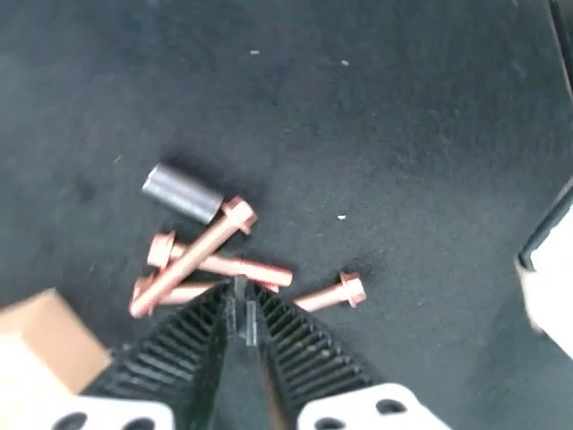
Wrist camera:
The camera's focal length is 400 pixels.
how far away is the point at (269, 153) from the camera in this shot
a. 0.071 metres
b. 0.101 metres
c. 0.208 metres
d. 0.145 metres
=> c
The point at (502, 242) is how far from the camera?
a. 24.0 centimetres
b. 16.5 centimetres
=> a
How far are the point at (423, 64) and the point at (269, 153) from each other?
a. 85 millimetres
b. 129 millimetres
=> a
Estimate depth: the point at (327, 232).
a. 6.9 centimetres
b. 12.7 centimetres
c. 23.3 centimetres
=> c
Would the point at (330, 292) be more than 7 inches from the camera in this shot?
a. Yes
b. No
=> a
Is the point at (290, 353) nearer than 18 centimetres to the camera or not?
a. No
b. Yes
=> b
